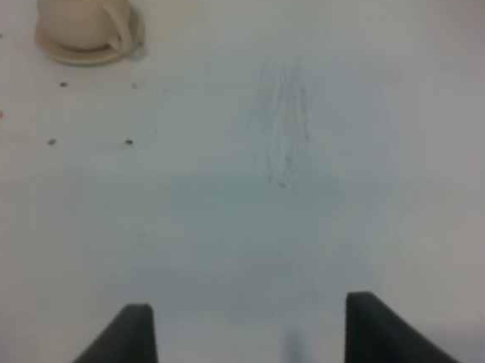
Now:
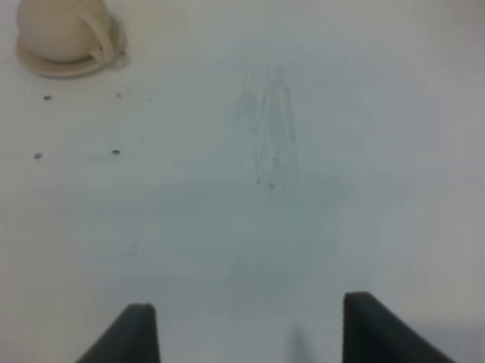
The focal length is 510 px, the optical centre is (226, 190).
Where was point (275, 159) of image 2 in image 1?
[287, 157]
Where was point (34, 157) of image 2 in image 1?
[47, 143]
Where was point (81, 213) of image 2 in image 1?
[90, 201]
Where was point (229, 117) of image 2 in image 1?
[244, 113]
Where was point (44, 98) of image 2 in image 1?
[61, 85]
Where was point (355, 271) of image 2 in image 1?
[362, 275]
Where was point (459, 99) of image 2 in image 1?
[476, 108]
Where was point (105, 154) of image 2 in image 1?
[118, 144]
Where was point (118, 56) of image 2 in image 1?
[136, 47]
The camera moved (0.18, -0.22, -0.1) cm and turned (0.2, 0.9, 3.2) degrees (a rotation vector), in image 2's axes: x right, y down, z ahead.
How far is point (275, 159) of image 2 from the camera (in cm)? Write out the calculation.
In image 1: (287, 157)
Lens distortion: small
Without the rotation = (287, 157) rotated by (-0.2, -0.9, -3.2) degrees = (277, 156)
Parallax in y = 156 − 159 = -3 px, too small to triangulate
Estimated depth ≈ 45.2 cm
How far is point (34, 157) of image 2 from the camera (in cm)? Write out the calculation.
In image 1: (47, 143)
Lens distortion: small
Without the rotation = (47, 143) rotated by (-0.2, -0.9, -3.2) degrees = (36, 155)
Parallax in x = 36 − 34 = 2 px, too small to triangulate
Estimated depth ≈ 45.6 cm
